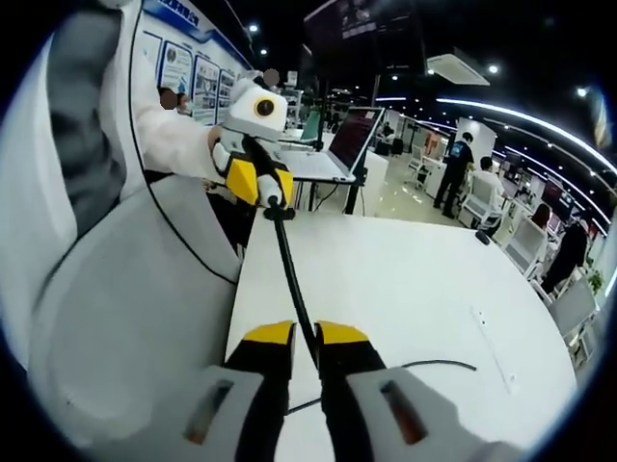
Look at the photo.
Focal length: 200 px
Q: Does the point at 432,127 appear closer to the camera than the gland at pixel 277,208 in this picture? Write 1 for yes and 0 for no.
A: 0
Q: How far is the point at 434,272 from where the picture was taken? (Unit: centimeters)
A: about 50.4 centimeters
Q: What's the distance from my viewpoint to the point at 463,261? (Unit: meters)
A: about 0.571 meters
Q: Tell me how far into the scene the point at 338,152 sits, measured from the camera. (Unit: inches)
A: about 28.6 inches
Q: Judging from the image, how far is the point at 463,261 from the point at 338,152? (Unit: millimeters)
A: about 621 millimeters
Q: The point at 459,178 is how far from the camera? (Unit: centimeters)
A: about 271.9 centimeters
